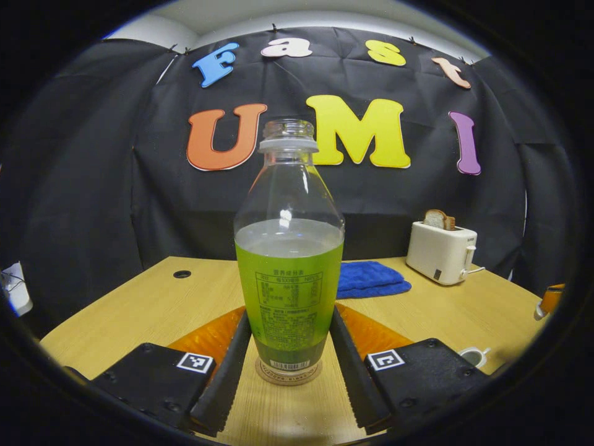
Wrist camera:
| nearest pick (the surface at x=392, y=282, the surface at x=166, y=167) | The surface at x=392, y=282 |
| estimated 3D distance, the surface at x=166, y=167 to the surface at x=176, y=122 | 0.214 metres |
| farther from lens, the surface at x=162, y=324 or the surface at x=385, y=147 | The surface at x=385, y=147 |
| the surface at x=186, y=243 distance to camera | 0.615 metres |
